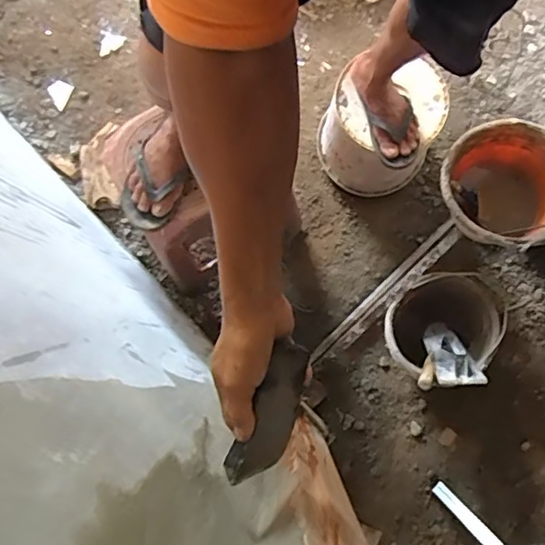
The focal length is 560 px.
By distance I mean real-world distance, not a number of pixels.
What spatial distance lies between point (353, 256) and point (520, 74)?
29.57 inches

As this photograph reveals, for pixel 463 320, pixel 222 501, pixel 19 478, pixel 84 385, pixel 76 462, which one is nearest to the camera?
pixel 19 478

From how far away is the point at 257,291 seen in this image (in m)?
0.488

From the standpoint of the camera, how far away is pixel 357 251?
1.596 meters

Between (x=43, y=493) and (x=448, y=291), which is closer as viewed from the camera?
(x=43, y=493)

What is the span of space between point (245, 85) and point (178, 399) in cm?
45.1

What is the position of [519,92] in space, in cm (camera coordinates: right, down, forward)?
(73.9, -54.0, 162.2)

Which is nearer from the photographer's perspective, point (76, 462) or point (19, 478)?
point (19, 478)

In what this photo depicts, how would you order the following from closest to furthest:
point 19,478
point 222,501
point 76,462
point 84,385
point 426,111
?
point 19,478, point 76,462, point 84,385, point 222,501, point 426,111

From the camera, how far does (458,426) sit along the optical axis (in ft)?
5.032

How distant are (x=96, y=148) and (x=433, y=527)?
4.581ft

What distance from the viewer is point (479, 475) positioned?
4.944 ft

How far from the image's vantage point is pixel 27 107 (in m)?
1.672

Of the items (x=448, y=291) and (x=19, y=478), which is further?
(x=448, y=291)

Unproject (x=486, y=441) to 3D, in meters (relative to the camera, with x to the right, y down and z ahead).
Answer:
(0.580, 0.455, 1.521)

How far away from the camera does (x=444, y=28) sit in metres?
0.772

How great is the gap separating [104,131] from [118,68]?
20.4cm

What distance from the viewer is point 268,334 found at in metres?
0.508

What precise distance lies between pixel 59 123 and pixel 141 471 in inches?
57.52

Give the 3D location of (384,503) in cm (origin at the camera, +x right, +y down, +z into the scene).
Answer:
(29.5, 60.5, 150.1)

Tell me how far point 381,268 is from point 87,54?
109.1cm

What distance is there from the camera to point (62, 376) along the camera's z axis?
1.537 ft

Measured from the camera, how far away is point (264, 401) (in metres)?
0.531
